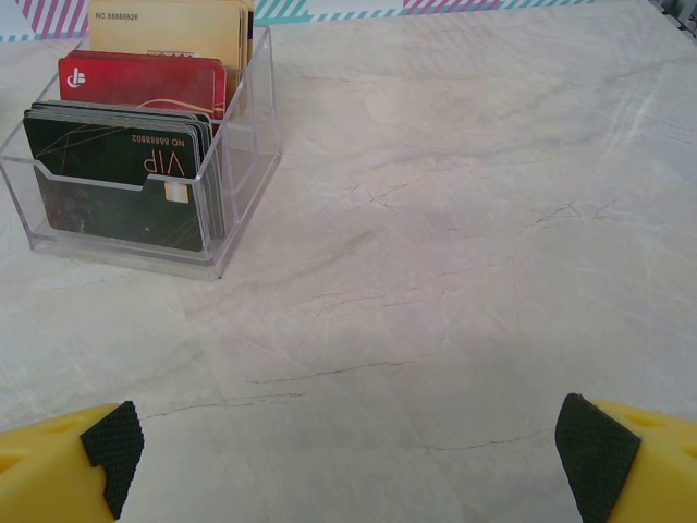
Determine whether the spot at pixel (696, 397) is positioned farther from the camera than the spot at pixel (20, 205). no
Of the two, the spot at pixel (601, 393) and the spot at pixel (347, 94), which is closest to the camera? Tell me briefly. Pretty sure it's the spot at pixel (601, 393).
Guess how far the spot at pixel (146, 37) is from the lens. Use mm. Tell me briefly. It's 215 millimeters away.
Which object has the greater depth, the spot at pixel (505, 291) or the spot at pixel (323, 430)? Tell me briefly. The spot at pixel (505, 291) is the more distant one.
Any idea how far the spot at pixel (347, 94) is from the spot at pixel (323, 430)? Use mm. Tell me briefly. Looks like 222 millimeters.
